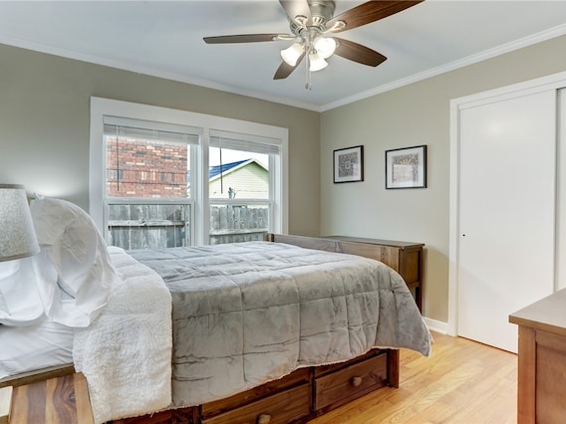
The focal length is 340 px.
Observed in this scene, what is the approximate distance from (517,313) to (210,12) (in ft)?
7.57

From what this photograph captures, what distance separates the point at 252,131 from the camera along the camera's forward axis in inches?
149

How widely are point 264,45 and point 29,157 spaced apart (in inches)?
81.0

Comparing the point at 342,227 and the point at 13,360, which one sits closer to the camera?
the point at 13,360

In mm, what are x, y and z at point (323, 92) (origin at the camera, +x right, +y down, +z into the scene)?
(445, -1342, 3780)

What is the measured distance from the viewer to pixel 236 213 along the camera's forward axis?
3.83 metres

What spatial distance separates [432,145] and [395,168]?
0.43 meters

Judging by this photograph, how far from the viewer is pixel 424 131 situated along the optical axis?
10.8ft

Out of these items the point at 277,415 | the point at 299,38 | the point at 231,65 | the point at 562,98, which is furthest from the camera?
the point at 231,65

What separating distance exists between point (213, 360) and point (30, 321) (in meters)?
0.69

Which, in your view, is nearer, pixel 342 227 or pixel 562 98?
pixel 562 98

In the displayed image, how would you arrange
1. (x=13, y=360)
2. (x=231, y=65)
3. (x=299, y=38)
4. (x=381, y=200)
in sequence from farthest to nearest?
(x=381, y=200) → (x=231, y=65) → (x=299, y=38) → (x=13, y=360)

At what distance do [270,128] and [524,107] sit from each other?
2368mm

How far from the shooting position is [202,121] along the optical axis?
11.2ft

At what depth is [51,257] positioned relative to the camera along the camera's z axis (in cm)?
121

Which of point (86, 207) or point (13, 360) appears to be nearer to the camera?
point (13, 360)

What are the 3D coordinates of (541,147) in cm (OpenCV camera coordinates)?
(191, -48, 257)

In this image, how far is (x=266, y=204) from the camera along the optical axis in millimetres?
4061

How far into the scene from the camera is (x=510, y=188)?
2740 millimetres

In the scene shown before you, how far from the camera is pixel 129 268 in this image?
5.41 feet

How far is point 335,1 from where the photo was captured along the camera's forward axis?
6.64 ft

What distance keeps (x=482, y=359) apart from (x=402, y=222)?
4.45 ft

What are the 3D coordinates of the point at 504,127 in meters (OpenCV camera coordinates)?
(1.77, -0.68, 2.77)
